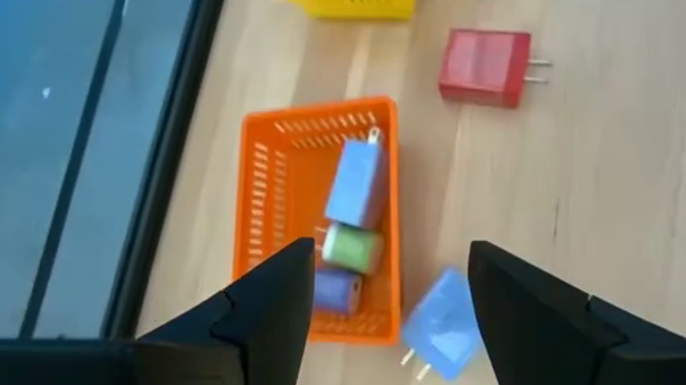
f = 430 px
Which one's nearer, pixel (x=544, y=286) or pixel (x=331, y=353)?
Should be pixel (x=544, y=286).
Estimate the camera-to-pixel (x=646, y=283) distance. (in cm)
Pixel (x=646, y=283) sits about 25.6 cm away.
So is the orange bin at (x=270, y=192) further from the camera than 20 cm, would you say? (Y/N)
Y
